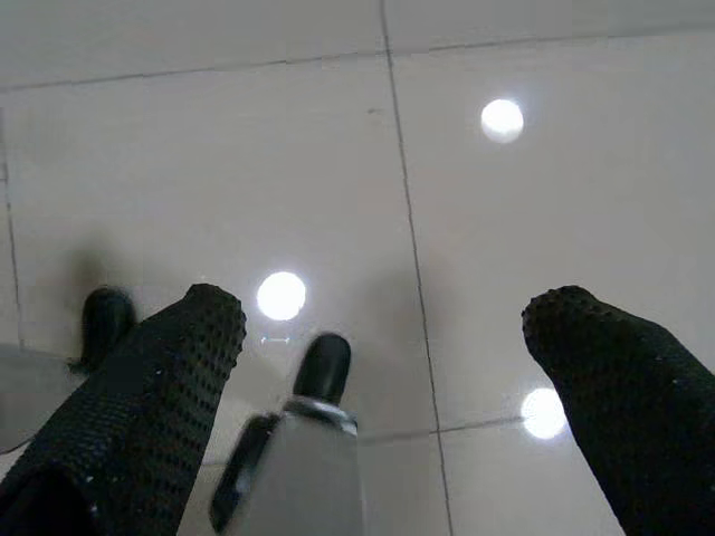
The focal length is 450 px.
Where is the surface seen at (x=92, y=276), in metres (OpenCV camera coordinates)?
(-0.364, 0.017, 0.621)

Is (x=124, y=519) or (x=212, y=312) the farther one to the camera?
(x=212, y=312)

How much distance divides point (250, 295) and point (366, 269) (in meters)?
0.166

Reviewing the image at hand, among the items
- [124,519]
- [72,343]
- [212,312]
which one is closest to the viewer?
[124,519]

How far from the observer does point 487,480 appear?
62.4 cm

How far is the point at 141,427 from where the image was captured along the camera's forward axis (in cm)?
6.2

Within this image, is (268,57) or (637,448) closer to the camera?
(637,448)

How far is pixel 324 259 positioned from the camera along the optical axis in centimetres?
63.8

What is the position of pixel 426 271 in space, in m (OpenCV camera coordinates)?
(0.099, 0.012, 0.642)

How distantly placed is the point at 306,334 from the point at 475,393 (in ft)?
0.821

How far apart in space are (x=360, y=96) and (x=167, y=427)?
0.630 metres

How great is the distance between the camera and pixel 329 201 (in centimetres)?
63.8

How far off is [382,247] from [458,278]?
0.116 metres

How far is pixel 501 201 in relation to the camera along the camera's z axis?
0.643 m

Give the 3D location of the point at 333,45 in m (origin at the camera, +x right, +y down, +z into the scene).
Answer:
(-0.033, -0.312, 0.643)

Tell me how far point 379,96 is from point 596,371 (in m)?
0.616

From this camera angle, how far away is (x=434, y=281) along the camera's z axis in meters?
0.641

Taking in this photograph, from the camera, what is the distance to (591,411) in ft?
0.267

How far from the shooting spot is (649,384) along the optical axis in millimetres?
69

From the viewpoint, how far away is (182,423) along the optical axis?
7.1 cm

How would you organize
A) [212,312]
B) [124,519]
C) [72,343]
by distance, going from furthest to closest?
[72,343] → [212,312] → [124,519]

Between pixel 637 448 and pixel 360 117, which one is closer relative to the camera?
pixel 637 448

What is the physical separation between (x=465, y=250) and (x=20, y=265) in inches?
24.21
